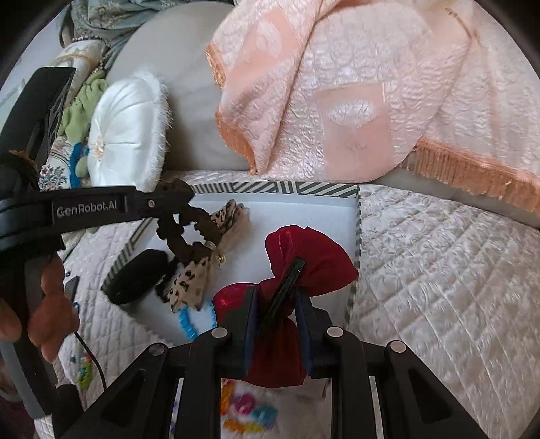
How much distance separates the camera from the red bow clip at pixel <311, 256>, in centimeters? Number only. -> 12.7
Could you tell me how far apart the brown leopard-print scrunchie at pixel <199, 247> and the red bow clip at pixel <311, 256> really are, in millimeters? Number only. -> 102
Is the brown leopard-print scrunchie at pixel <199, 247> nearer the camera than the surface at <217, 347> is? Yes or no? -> no
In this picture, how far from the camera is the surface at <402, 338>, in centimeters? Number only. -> 14.8
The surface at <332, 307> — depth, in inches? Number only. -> 7.2
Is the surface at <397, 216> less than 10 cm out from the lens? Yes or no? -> no
